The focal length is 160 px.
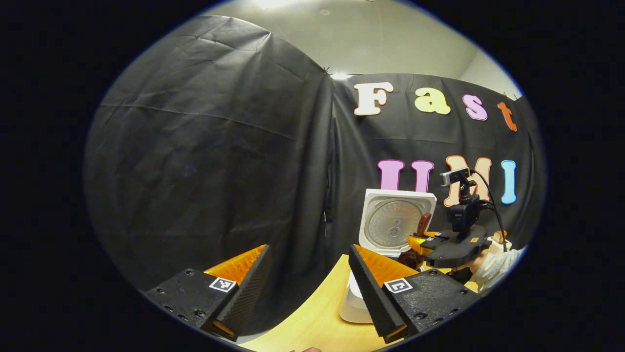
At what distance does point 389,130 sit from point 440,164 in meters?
0.368

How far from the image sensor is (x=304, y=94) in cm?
70.9

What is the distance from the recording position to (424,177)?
0.643m

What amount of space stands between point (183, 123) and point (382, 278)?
0.471 m

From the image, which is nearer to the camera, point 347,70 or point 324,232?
point 324,232

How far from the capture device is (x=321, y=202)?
0.828m

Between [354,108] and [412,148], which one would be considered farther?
[354,108]

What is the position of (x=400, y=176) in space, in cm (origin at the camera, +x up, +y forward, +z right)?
(0.9, 73.5, 47.4)

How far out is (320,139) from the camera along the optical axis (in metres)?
0.824

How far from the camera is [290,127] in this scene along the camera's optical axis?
62.7 cm

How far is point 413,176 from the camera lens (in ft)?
2.276

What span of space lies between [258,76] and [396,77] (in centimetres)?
93.1

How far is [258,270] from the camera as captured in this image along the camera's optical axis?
9.9cm

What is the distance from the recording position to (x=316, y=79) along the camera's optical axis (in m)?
0.819

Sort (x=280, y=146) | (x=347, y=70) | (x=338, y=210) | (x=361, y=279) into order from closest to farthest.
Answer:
(x=361, y=279) → (x=280, y=146) → (x=338, y=210) → (x=347, y=70)

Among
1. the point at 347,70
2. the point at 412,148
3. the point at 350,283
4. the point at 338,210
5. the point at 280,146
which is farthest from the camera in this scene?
the point at 347,70

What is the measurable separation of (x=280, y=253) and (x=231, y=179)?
0.422m

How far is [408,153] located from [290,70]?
0.782 metres

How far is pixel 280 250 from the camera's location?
0.593 m

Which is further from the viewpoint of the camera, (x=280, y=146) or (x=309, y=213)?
(x=309, y=213)

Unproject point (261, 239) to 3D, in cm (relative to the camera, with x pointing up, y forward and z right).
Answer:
(-25.3, 50.7, -18.0)

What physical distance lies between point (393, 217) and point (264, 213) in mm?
434

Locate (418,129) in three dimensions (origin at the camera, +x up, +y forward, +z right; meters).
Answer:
(0.304, 0.687, 0.597)
